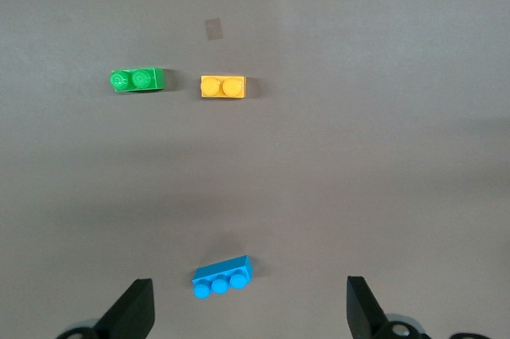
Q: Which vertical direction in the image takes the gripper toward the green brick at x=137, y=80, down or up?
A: up
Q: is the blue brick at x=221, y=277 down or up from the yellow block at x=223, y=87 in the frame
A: down
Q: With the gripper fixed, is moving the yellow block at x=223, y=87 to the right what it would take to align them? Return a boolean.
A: true
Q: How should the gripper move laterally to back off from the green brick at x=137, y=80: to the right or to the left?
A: right
